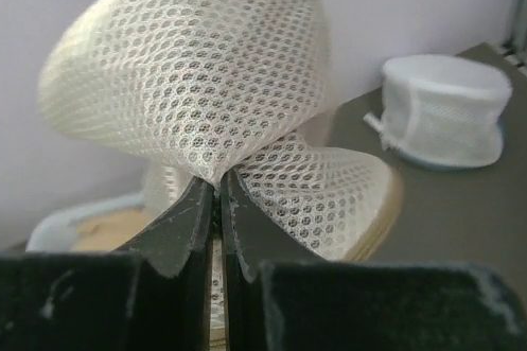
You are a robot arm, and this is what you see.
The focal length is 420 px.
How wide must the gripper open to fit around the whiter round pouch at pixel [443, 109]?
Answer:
roughly 16.0 cm
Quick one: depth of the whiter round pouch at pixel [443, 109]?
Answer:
Approximately 53.4 cm.
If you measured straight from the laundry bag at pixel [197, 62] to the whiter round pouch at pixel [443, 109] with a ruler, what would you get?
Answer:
Straight line: 48.9 cm.
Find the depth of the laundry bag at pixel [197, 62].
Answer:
Around 13.8 cm.
